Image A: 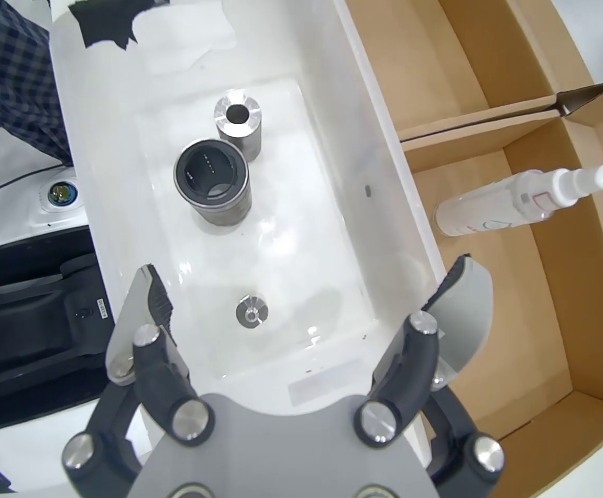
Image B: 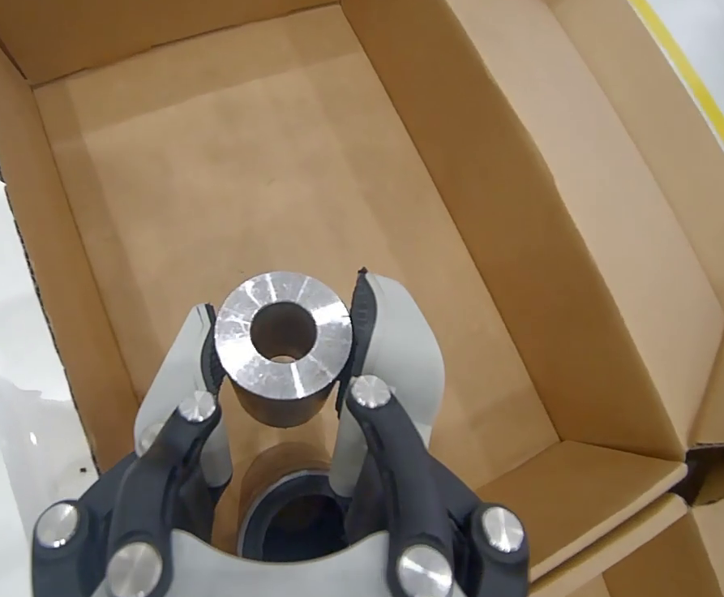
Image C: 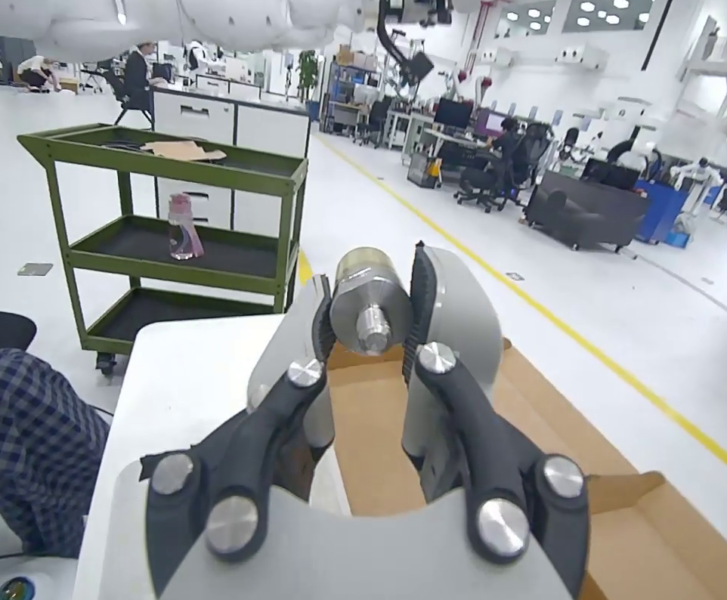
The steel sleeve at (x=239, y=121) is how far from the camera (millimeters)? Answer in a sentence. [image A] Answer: Seen from the camera, the steel sleeve at (x=239, y=121) lies at a depth of 202 millimeters.
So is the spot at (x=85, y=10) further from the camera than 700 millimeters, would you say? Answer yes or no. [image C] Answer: no
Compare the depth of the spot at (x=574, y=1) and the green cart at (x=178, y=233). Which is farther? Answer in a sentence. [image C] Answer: Of the pair the spot at (x=574, y=1) and the green cart at (x=178, y=233), the one farther out is the spot at (x=574, y=1).
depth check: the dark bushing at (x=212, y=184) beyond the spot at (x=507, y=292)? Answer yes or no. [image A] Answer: no
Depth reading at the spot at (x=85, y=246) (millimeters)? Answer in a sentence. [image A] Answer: From the look of it, the spot at (x=85, y=246) is 484 millimeters from the camera.
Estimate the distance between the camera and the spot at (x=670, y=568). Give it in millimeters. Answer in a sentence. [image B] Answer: The spot at (x=670, y=568) has a depth from the camera of 181 millimeters.
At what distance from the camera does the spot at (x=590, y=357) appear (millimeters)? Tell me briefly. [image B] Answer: The depth of the spot at (x=590, y=357) is 191 millimeters.
